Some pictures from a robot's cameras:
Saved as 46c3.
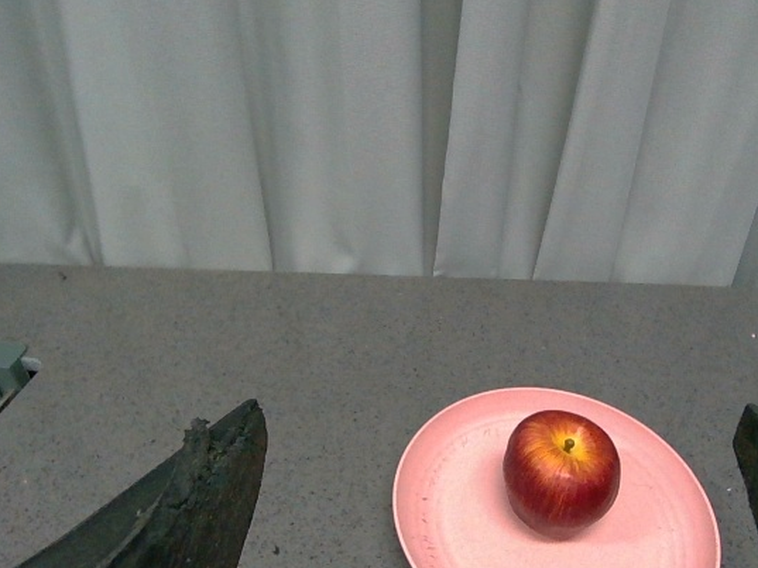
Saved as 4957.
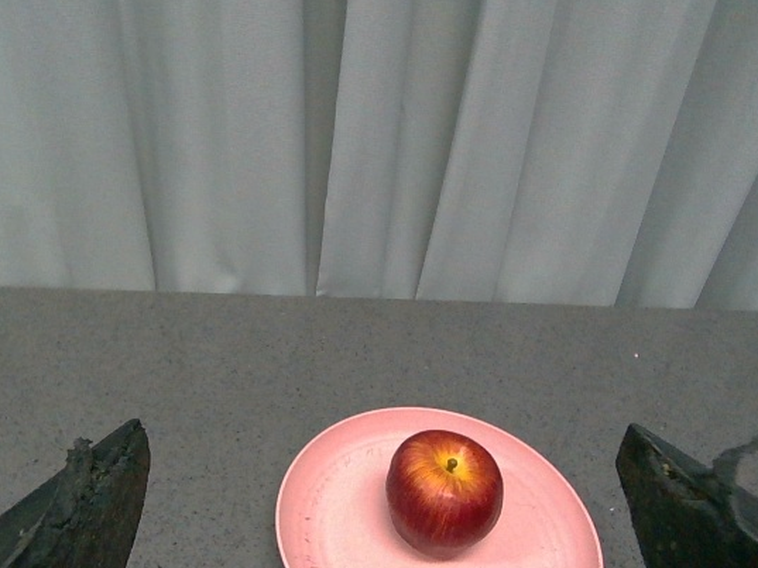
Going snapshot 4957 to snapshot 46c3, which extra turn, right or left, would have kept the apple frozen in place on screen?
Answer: right
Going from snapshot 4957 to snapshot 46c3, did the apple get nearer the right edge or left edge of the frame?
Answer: right edge
